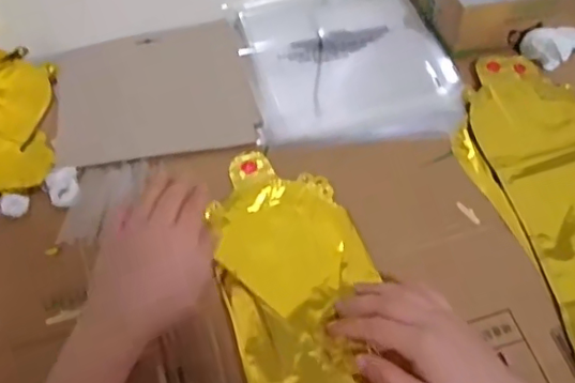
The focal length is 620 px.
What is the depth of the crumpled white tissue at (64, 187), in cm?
56.7
